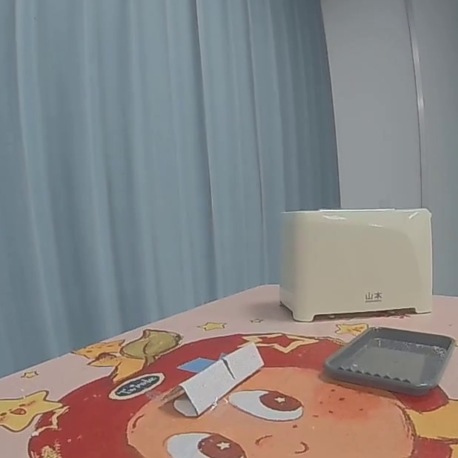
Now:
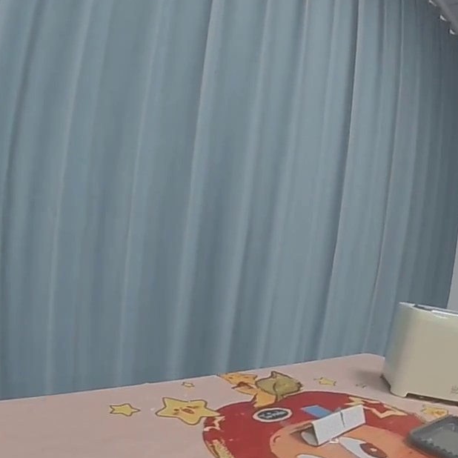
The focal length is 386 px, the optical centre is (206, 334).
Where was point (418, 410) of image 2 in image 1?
[331, 332]
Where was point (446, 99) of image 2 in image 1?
[301, 21]
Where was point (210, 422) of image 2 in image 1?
[46, 420]
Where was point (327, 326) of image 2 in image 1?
[221, 272]
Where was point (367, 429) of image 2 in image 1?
[269, 373]
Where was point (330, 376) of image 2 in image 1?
[219, 318]
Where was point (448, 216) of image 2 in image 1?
[324, 138]
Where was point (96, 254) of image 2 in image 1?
out of view
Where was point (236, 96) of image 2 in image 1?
[63, 40]
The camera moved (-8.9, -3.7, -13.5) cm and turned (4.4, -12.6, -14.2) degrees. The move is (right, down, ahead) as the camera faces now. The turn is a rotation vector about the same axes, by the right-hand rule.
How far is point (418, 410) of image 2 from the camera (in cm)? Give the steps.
In image 1: (331, 332)
Lens distortion: too large to triangulate
Depth ≈ 58.1 cm
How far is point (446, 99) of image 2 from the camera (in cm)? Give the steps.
In image 1: (301, 21)
Lens distortion: too large to triangulate
Depth ≈ 203.0 cm
